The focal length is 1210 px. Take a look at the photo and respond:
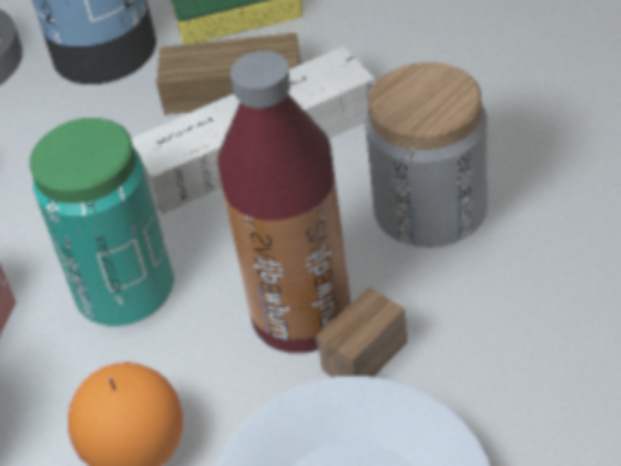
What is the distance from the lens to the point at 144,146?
0.830 m

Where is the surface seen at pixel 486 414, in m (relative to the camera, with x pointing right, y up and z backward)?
(0.099, -0.102, -0.703)

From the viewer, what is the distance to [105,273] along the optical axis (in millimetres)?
727

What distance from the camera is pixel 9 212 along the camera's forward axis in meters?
0.854

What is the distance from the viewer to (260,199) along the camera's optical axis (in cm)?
64.6

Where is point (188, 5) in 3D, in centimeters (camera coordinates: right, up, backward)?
(-9.7, 18.1, -94.9)

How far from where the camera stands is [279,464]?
0.685 meters

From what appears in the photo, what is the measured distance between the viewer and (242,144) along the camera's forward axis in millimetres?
637

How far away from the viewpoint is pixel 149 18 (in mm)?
945

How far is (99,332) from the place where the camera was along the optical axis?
0.771m

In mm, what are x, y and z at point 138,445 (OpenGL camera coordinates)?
(-93, -115, -656)

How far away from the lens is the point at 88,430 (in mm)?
657
